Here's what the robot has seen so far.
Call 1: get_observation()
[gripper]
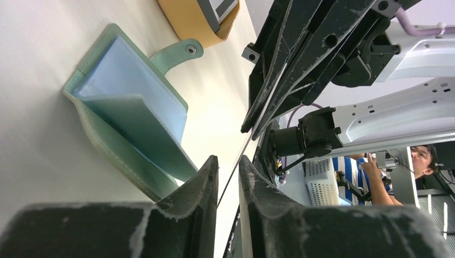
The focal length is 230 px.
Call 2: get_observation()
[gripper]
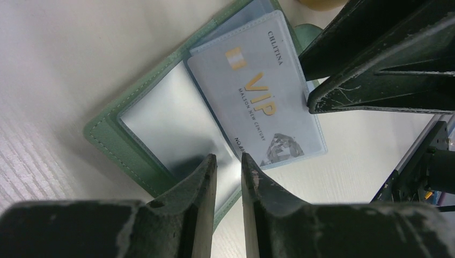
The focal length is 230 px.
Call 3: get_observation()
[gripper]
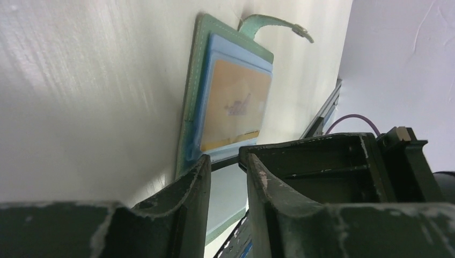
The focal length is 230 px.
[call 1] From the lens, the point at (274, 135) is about 0.517 metres away.
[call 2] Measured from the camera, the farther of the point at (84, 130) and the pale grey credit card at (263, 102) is the pale grey credit card at (263, 102).
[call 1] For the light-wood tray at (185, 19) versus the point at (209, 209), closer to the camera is the point at (209, 209).
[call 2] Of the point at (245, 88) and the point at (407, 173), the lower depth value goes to the point at (245, 88).
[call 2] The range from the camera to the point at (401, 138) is 0.323 metres.
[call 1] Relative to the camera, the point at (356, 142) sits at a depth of 0.723 metres.
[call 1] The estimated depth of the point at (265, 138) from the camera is 0.499 metres.
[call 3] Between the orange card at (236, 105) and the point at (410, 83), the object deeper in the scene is the point at (410, 83).
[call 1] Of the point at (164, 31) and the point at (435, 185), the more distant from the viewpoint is the point at (435, 185).
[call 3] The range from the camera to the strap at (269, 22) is 0.165 metres.
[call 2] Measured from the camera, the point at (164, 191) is 0.129 metres away.
